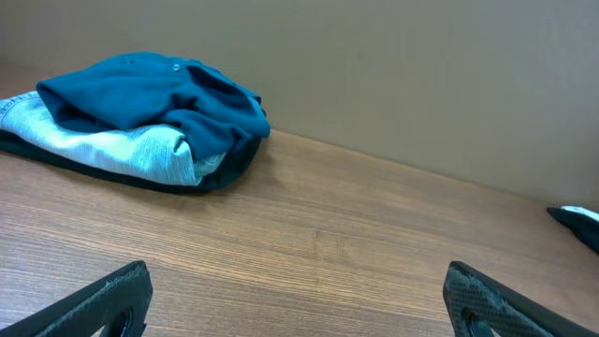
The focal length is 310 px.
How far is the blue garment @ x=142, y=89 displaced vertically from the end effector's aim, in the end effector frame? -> Up 2 millimetres.
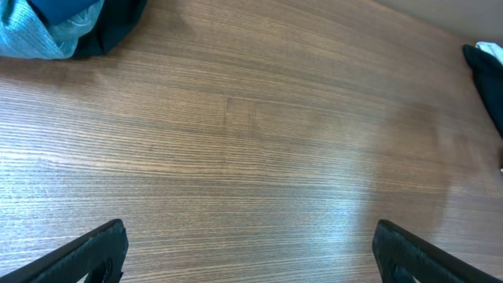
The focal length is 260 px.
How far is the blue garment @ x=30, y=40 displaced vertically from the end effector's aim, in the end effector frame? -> Up 58 millimetres.
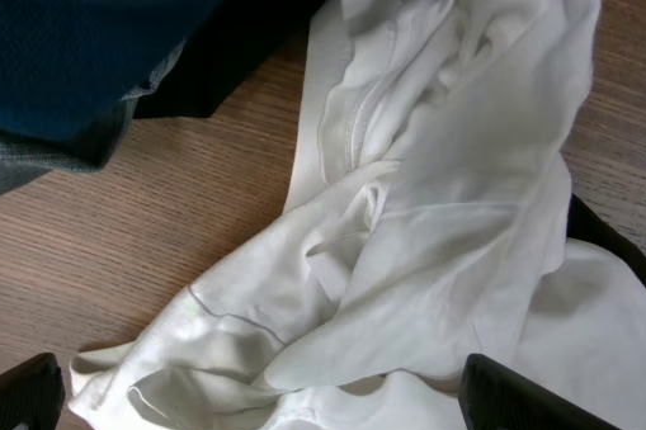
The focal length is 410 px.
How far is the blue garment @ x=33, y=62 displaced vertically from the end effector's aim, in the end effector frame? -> Up 66 millimetres.
